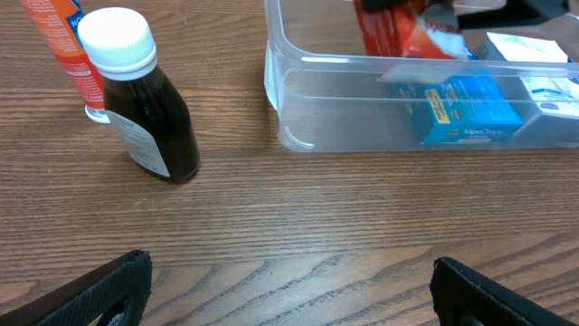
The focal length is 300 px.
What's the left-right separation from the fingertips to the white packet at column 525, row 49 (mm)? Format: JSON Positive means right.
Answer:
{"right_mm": 224}
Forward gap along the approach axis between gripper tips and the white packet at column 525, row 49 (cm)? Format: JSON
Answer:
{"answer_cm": 23}
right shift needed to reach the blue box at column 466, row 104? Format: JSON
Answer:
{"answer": true}
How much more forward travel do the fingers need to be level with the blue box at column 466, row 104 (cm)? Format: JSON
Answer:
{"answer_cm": 14}
